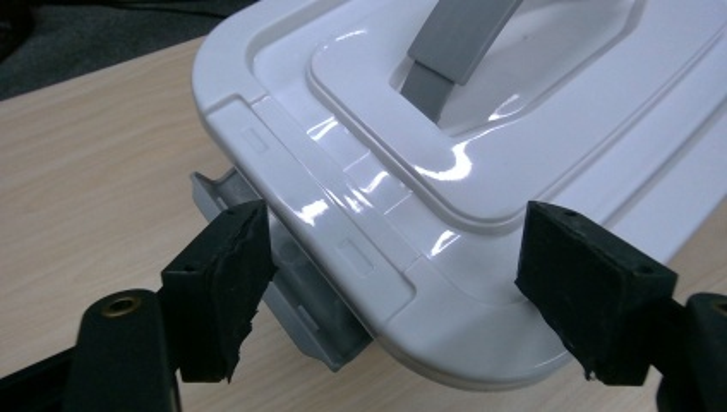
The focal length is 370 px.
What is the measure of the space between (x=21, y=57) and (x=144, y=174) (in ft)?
4.581

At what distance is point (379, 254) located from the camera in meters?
0.102

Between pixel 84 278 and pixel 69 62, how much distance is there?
1318 mm

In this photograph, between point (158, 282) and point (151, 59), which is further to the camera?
point (151, 59)

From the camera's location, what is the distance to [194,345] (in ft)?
0.233

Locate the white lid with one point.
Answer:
(480, 172)

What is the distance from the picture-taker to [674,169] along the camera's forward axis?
12.7cm

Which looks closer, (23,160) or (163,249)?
(163,249)

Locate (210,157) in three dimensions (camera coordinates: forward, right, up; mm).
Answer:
(278, -115, 37)

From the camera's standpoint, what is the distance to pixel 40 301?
0.230 metres

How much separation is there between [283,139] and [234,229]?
5.8 centimetres

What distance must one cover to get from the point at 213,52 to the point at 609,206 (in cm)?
16.5

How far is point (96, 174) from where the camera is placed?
0.271 m

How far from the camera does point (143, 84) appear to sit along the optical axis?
0.311 m

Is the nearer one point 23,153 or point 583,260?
point 583,260

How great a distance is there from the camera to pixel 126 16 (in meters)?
1.279

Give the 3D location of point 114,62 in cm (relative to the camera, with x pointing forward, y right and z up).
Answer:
(118.3, -80.0, 46.0)

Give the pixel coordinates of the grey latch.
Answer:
(283,301)

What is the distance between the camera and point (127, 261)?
0.242 metres
